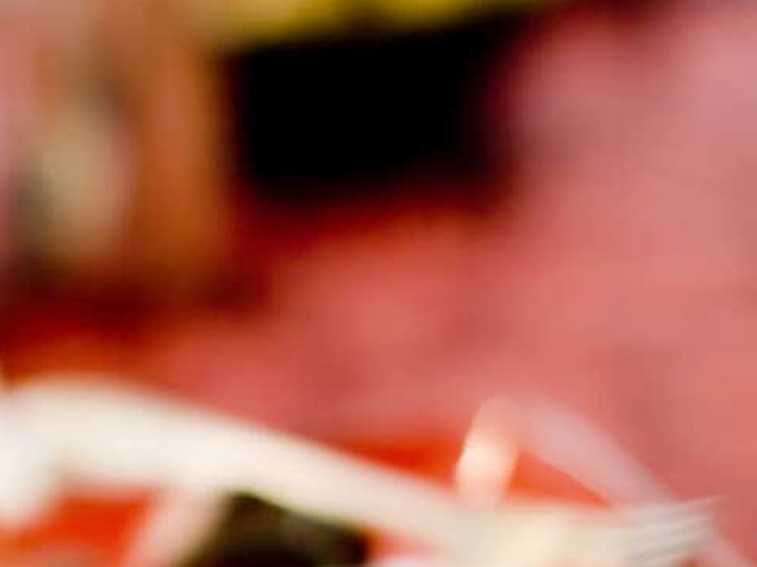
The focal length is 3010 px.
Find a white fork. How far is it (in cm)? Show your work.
Position in the image: (356, 483)
Endpoints: (10, 404), (696, 555)
Span in the image = √((696 - 10)² + (555 - 404)²) = 702 px
Real span ≈ 17.5 cm
Depth = focal length · real span / span in the image = 3010 · 17.5 / 702 = 75.0 cm
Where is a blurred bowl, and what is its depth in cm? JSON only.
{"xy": [370, 24], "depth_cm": 98.4}
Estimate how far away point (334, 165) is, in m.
1.030
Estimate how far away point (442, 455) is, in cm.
75.6
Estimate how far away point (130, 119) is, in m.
0.919
